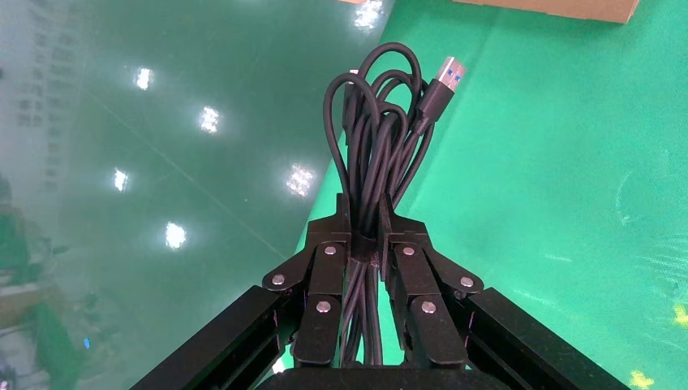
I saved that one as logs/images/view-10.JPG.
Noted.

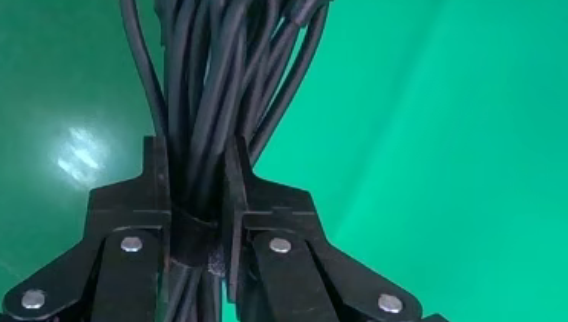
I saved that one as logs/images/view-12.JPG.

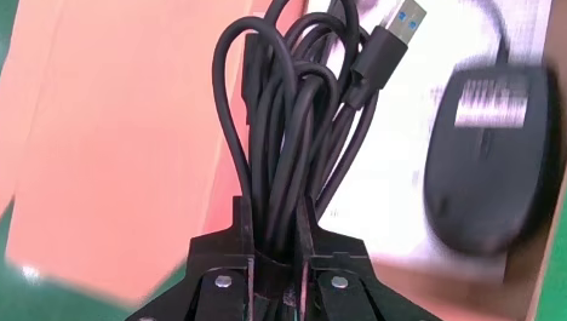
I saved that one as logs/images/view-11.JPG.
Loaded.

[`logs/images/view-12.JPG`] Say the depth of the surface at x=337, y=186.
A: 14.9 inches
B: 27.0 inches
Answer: A: 14.9 inches
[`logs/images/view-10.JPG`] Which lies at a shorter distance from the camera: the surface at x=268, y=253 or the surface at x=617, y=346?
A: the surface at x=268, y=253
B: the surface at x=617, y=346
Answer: B: the surface at x=617, y=346
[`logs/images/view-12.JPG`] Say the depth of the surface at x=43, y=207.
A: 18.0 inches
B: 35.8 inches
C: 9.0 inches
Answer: A: 18.0 inches
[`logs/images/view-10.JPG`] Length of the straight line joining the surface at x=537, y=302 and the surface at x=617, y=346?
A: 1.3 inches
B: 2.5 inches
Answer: B: 2.5 inches
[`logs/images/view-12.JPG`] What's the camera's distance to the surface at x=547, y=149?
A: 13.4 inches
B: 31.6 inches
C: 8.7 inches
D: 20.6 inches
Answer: A: 13.4 inches
